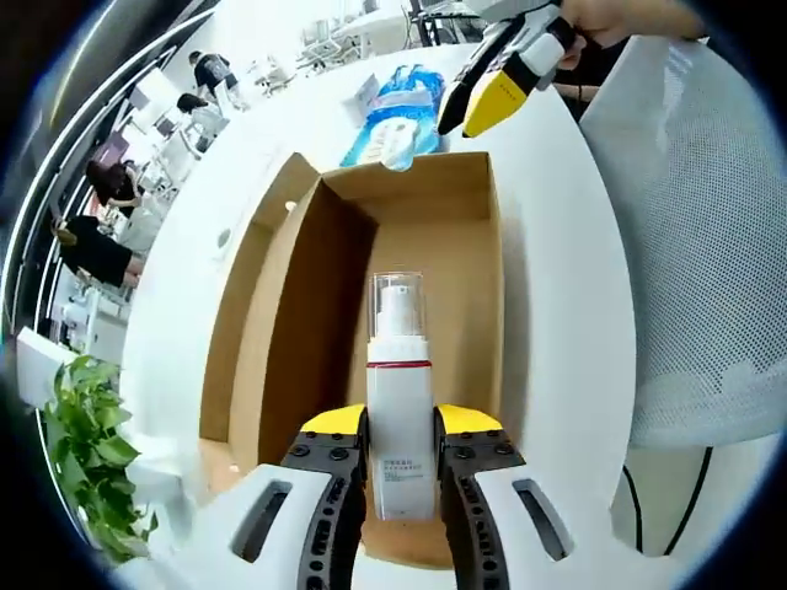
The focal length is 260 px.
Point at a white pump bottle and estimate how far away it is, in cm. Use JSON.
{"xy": [400, 418], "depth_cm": 9.5}
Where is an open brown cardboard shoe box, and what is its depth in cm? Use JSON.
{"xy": [455, 283], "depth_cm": 24.0}
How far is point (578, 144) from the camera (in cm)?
26.0
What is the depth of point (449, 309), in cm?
23.3
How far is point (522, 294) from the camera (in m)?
0.221
